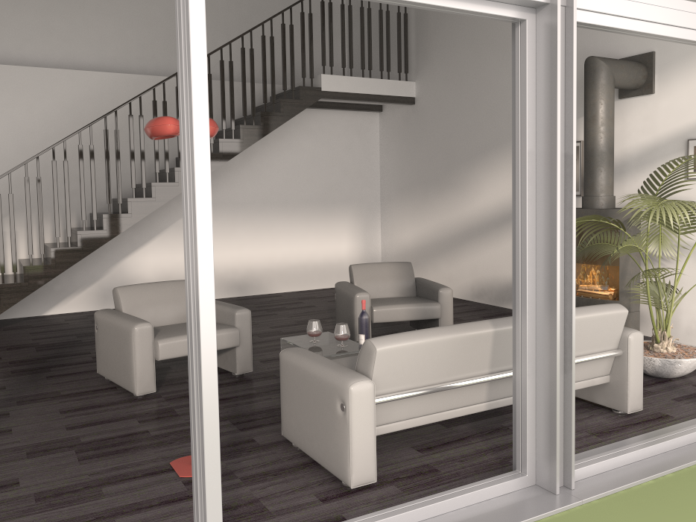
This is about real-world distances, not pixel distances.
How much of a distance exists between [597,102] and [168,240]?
18.5ft

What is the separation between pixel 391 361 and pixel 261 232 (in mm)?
6504

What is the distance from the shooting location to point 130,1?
30.5 feet

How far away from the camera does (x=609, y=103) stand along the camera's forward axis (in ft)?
19.2

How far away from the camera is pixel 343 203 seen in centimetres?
1008

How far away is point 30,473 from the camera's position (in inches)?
136

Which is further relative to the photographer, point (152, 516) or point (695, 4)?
point (695, 4)

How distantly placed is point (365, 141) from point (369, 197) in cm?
88

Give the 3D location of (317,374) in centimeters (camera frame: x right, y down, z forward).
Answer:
(-15, 57, 334)

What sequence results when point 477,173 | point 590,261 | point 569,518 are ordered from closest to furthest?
point 569,518
point 590,261
point 477,173

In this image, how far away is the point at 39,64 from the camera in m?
8.82

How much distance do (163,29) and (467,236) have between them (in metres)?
5.31

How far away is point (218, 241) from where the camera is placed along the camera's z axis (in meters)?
9.18

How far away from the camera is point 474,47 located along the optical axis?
8.19m

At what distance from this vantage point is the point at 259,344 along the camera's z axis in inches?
248

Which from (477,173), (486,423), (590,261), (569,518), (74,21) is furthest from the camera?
(74,21)

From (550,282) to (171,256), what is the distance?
266 inches

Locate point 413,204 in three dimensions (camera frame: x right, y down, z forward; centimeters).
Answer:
(95, -82, 961)

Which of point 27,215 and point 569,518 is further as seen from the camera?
point 27,215

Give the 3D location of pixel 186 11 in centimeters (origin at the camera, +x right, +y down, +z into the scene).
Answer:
(-52, -81, 213)

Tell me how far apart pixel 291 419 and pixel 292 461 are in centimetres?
22

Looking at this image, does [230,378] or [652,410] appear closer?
[652,410]

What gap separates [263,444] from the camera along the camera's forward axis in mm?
3778
